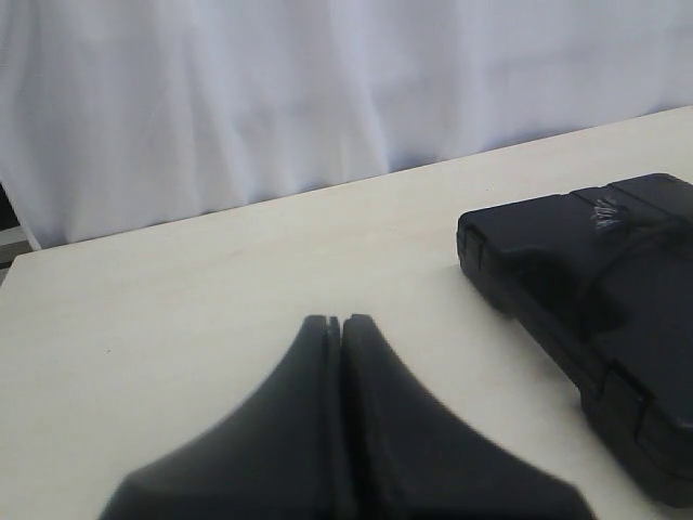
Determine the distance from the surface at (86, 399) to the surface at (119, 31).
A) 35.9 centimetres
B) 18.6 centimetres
A) 35.9 centimetres
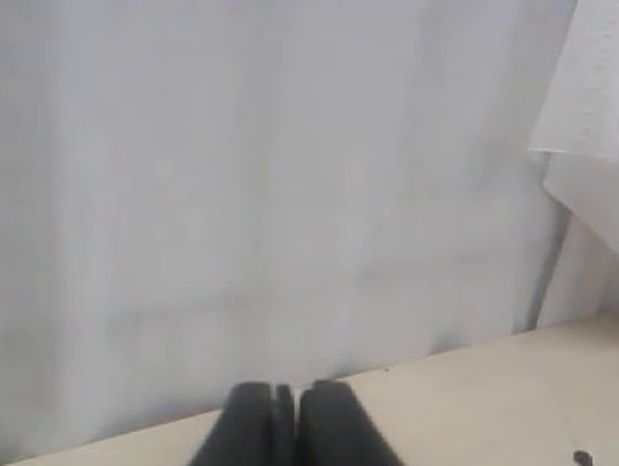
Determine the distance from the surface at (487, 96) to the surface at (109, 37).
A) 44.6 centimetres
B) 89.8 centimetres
A) 44.6 centimetres
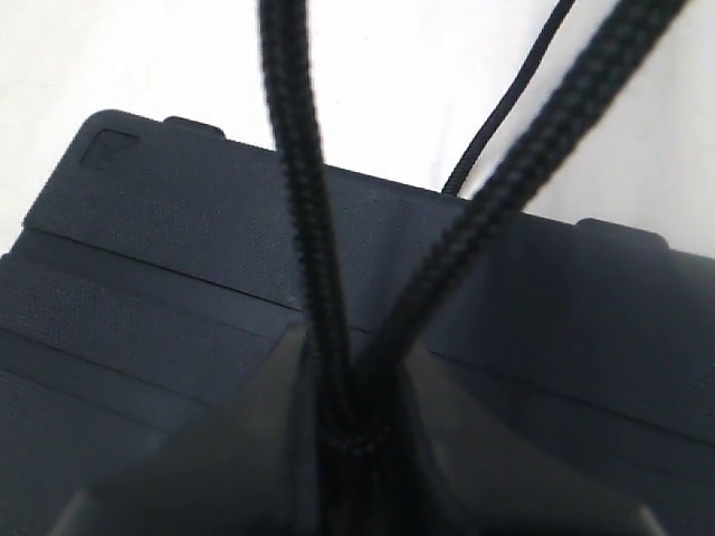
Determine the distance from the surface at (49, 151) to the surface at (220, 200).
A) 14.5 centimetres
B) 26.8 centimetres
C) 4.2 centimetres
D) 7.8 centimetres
A) 14.5 centimetres
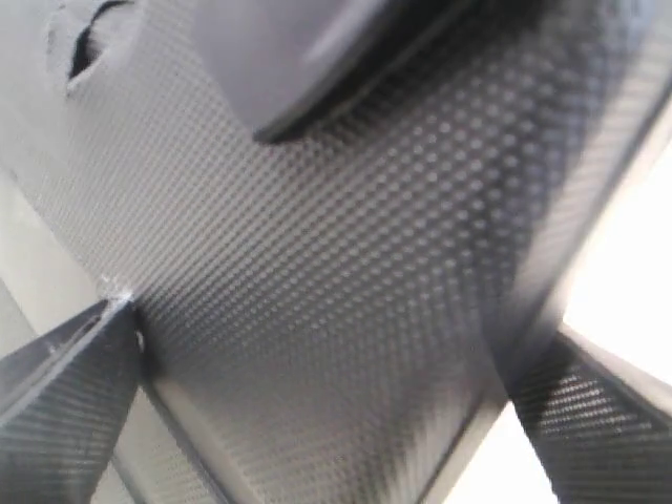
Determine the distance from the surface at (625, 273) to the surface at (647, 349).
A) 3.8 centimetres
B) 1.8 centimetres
A) 3.8 centimetres
